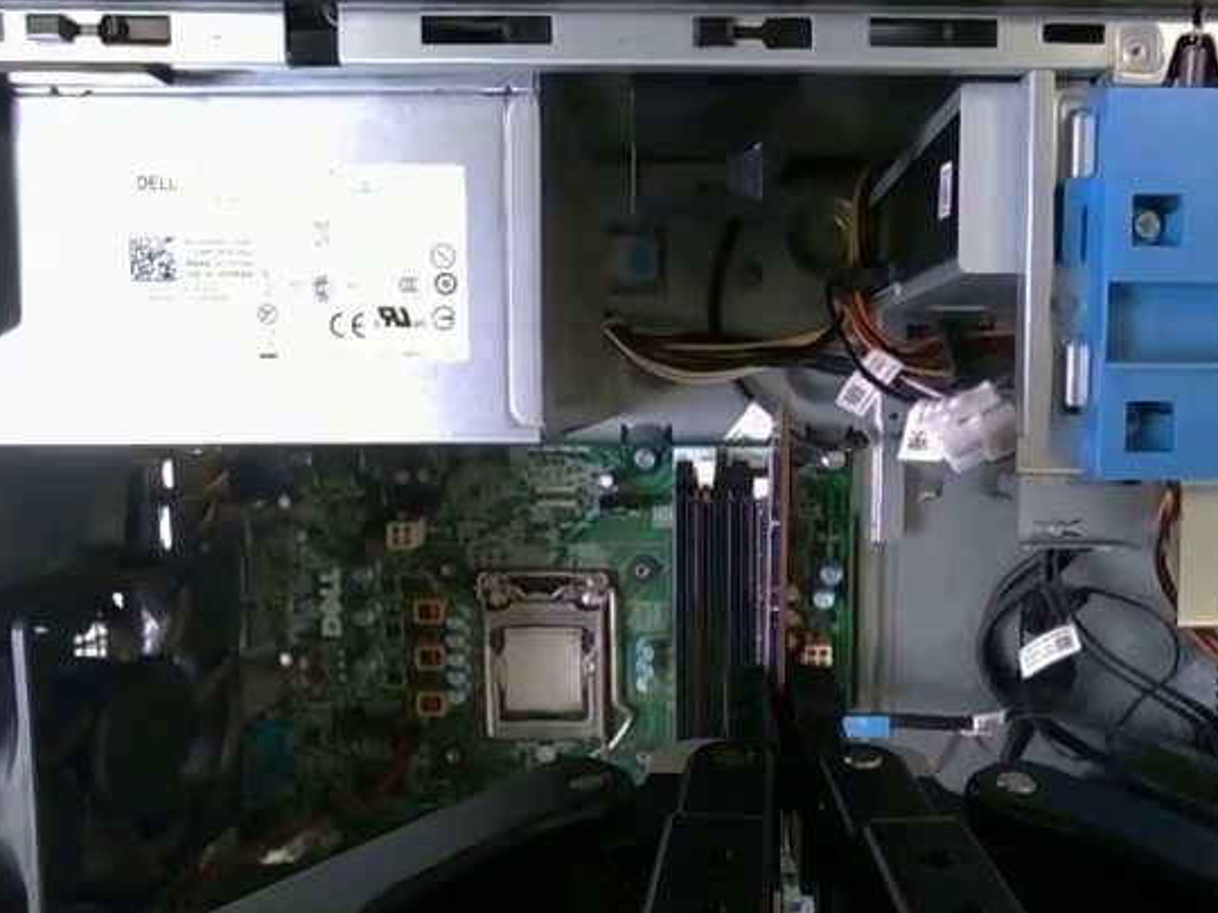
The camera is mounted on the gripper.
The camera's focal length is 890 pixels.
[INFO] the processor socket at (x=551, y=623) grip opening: 48 mm
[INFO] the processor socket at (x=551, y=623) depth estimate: 343 mm
